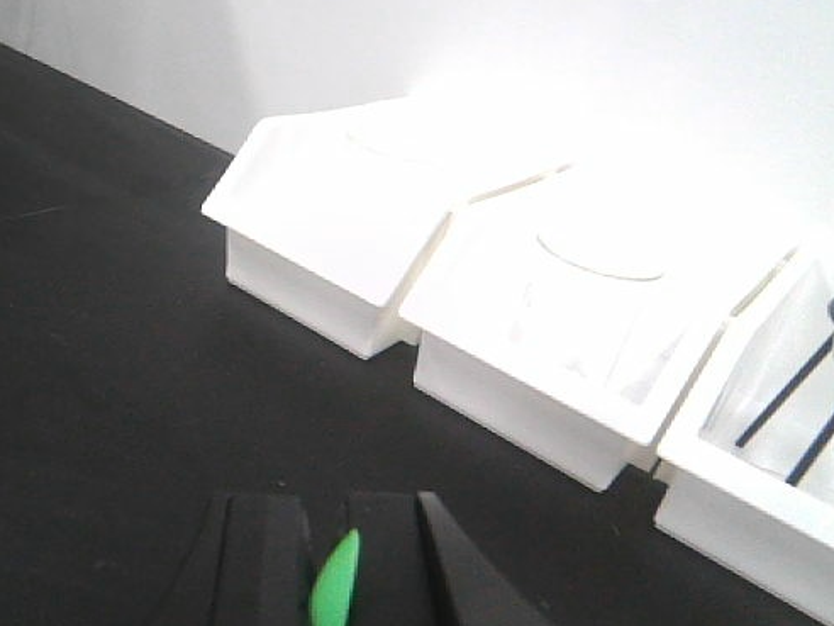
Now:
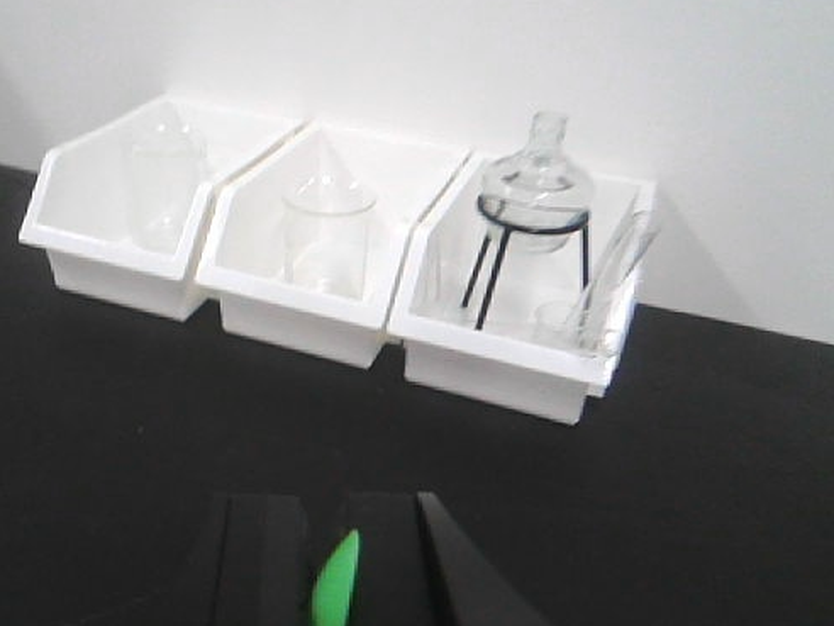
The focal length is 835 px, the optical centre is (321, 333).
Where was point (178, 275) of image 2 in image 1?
[379, 300]
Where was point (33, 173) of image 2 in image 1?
[235, 153]
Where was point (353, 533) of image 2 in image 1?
on the gripper
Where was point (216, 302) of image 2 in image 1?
[413, 347]
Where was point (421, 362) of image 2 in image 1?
[689, 507]
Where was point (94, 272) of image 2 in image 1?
[274, 271]
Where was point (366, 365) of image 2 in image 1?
[599, 487]
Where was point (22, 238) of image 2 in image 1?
[204, 211]
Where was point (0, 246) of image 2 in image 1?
[179, 217]
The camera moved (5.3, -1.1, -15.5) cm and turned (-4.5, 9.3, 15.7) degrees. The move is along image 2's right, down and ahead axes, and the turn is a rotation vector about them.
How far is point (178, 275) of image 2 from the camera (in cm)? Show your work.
In image 1: (379, 300)
Lens distortion: small
Corrected for the turn = (379, 300) rotated by (4.5, -9.3, -15.7) degrees = (224, 238)
Parallax in x = 224 − 178 = 46 px
Pixels from centre = 224 − 321 = -97 px
Depth = (focal length × move right − pixels from centre × move ahead) ÷ parallax = (835 × 5.3 − (-97) × (-15.5)) ÷ 46 = (4425.5 − 1503.5) ÷ 46 = 2922 ÷ 46 = 63.5 cm
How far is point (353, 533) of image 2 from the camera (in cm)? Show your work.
In image 1: it moves with the camera, so can't triangulate
Depth ≈ 10.6 cm
